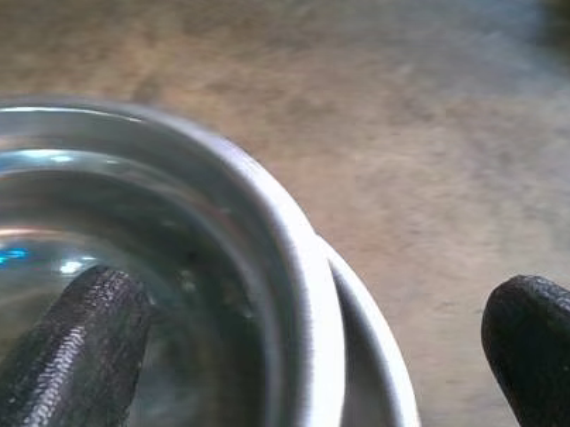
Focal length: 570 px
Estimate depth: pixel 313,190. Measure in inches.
8.0
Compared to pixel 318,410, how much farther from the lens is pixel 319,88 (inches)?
5.9
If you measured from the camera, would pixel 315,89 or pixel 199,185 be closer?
pixel 199,185
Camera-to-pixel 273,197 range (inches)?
5.0
